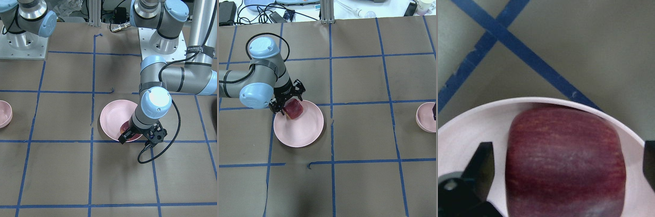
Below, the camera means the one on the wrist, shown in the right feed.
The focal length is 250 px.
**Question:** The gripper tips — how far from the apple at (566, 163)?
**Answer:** 0.038 m

